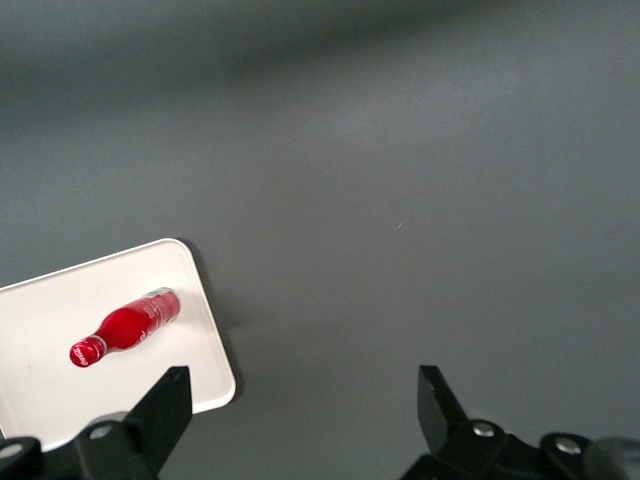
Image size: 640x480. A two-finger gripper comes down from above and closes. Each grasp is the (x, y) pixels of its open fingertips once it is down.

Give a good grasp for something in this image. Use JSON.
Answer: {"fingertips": [[74, 321], [131, 356]]}

